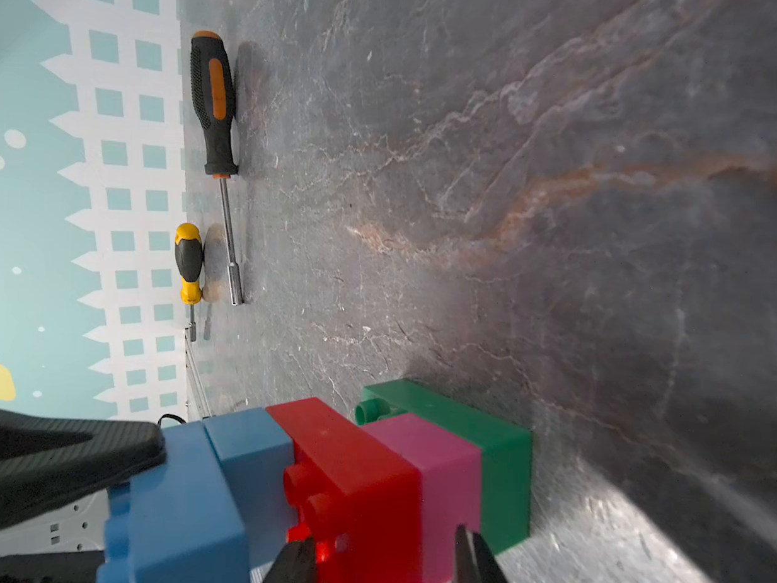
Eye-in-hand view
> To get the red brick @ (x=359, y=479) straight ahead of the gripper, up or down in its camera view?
up
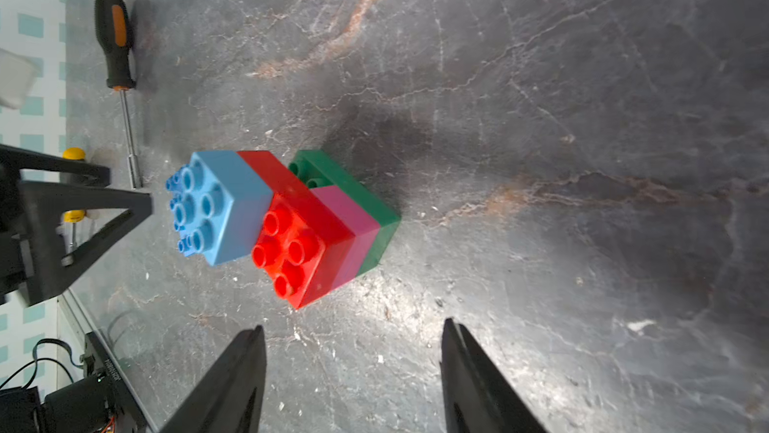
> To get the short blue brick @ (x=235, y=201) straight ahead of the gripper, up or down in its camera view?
up
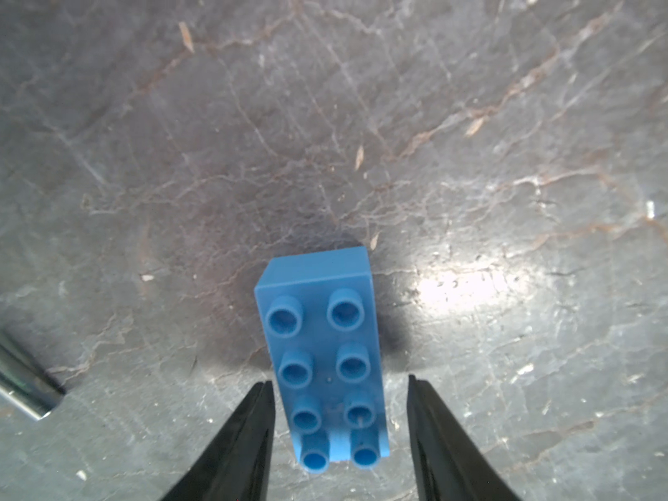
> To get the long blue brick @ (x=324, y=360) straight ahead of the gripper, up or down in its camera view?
up
